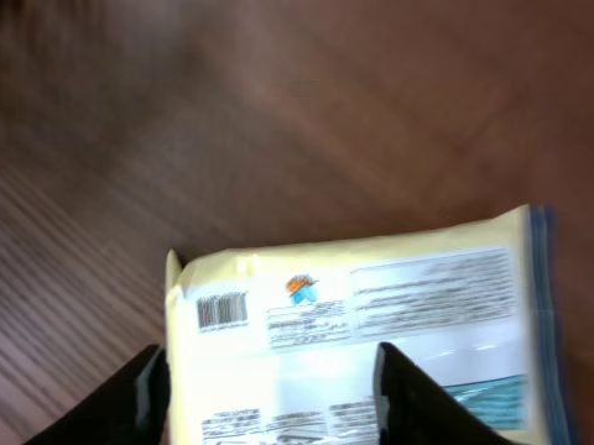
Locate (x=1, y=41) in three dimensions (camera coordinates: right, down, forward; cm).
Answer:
(-17.7, -10.9, 22.9)

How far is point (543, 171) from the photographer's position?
0.250 metres

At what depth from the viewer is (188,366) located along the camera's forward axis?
0.206 meters

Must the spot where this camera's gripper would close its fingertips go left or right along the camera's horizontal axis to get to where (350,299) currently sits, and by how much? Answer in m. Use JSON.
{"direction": "right", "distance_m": 0.035}

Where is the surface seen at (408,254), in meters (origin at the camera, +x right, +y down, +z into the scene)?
(0.060, 0.017, 0.220)

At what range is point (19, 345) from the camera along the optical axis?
230 millimetres

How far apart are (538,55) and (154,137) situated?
23.7cm

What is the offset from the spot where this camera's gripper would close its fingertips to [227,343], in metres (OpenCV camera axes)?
(-0.030, 0.029, 0.113)

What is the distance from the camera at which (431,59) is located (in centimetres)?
24.6

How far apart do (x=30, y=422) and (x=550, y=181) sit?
0.347 meters

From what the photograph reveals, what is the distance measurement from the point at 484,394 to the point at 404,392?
0.559ft

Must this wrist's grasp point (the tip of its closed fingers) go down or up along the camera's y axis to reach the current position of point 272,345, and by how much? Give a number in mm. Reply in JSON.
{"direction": "down", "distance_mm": 30}

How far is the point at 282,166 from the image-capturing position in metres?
0.240

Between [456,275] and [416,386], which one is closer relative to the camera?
[416,386]

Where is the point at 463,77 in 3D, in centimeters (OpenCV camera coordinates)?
(10.0, -8.7, 24.7)

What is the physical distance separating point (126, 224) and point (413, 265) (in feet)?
0.544

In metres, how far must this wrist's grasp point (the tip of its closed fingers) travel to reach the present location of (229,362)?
0.122

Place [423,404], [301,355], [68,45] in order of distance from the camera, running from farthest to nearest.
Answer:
[68,45], [301,355], [423,404]

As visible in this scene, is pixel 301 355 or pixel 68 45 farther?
pixel 68 45

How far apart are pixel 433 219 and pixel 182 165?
0.503 feet

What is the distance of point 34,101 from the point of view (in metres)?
0.230

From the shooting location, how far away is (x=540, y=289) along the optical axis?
9.84 inches

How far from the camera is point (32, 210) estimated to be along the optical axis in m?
0.230

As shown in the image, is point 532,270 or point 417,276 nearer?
point 417,276

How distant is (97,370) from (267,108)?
18.8cm

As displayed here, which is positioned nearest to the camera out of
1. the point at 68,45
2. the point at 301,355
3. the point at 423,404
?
the point at 423,404

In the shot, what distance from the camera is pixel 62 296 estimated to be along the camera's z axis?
0.760 feet
